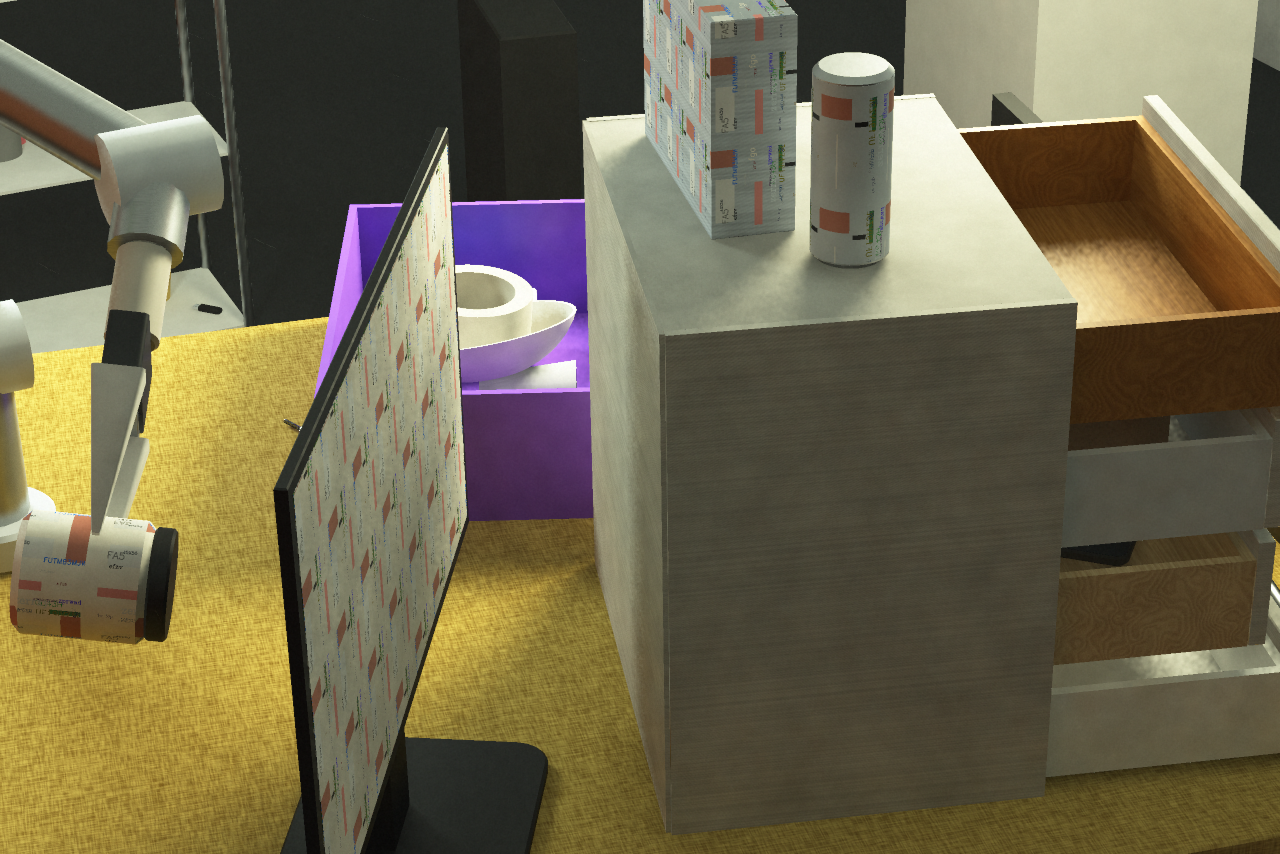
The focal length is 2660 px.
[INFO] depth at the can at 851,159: 1.7 m
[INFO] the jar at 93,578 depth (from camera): 1.8 m
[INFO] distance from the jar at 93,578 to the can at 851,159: 0.6 m
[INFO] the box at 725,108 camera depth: 1.8 m
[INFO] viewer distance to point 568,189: 4.5 m
